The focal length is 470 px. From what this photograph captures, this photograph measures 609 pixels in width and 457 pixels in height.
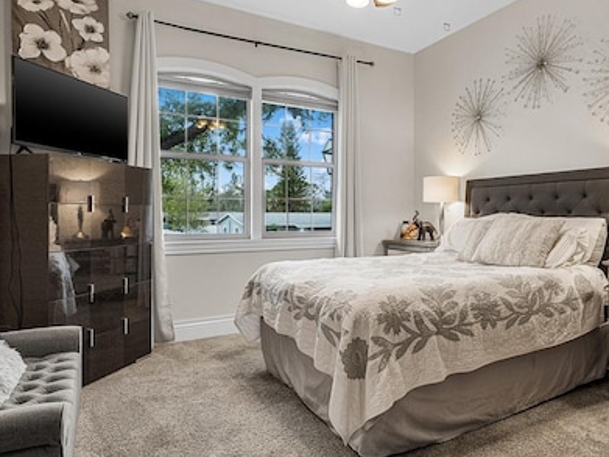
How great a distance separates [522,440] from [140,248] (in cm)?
288

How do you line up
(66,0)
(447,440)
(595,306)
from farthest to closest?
(66,0) → (595,306) → (447,440)

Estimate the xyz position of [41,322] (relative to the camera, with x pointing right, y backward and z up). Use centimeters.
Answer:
(-151, -309, -54)

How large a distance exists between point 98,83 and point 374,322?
3105 mm

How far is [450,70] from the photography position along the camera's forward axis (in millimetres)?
4739

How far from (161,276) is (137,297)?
432mm

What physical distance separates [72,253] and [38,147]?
73cm

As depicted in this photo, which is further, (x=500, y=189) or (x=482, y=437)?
(x=500, y=189)

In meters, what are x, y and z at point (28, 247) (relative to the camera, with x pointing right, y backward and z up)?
(-1.58, -3.07, -0.10)

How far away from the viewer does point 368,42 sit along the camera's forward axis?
16.6ft

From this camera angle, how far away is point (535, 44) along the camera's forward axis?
12.1ft

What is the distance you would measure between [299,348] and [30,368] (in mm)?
1194

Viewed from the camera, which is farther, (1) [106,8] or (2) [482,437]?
(1) [106,8]

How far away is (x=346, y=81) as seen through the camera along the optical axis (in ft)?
16.0

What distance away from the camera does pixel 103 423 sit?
2704 mm

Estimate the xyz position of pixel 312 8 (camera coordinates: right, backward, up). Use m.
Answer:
(0.09, -4.32, 2.05)

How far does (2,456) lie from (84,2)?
346 cm

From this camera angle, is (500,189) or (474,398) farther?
(500,189)

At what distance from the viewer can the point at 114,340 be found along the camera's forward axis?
3.54 m

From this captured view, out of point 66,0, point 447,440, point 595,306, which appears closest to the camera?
point 447,440

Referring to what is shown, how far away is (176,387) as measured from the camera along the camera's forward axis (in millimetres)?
3170

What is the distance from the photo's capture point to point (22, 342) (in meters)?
2.48

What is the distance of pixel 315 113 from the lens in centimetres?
502
